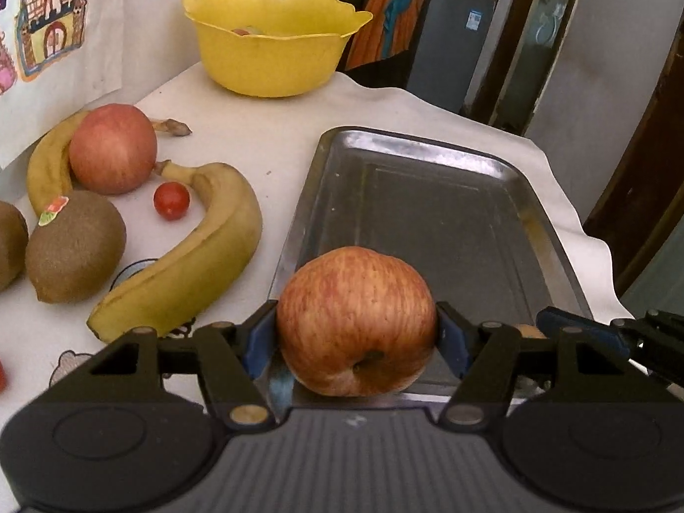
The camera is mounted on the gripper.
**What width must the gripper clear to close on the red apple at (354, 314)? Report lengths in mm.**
That'd be about 56 millimetres.

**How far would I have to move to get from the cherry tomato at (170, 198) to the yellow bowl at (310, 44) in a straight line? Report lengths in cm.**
About 23.5 centimetres, straight-line.

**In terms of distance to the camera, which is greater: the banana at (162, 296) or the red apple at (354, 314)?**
The banana, it's more distant.

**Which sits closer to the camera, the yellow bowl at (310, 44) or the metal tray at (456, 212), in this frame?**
I'd say the metal tray.

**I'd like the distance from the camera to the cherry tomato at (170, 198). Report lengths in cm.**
Depth: 21.3 centimetres.

